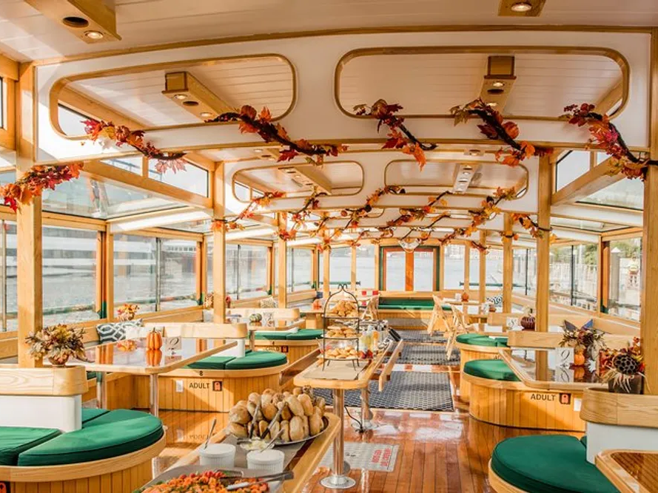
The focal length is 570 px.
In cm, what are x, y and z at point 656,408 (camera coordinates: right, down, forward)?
(176, 87, 301)

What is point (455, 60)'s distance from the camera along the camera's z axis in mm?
3871

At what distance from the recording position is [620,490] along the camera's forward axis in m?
2.05

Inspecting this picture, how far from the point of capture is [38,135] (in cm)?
387

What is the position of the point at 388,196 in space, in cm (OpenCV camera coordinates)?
(78, -65, 744)

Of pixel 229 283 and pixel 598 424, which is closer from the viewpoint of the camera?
pixel 598 424

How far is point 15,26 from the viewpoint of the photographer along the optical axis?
10.3ft

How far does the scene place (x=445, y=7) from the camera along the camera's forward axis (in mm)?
2865

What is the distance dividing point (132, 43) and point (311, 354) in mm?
7343

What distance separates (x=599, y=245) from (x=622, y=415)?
23.2ft

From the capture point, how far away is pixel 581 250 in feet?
34.5

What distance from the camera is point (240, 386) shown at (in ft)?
22.8

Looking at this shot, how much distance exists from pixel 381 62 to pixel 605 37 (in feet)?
4.83

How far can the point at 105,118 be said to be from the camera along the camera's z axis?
4.88 metres

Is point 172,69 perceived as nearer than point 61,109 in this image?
Yes

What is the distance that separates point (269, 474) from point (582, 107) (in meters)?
2.43

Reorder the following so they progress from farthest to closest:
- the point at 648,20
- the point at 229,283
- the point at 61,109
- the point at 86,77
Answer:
the point at 229,283
the point at 61,109
the point at 86,77
the point at 648,20

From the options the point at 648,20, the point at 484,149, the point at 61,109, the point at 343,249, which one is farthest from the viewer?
the point at 343,249

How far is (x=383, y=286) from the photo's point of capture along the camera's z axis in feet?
57.4

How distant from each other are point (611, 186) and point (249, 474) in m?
5.85

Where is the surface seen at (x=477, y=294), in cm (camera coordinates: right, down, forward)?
(436, 141, 1648)

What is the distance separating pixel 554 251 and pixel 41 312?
10.4 metres
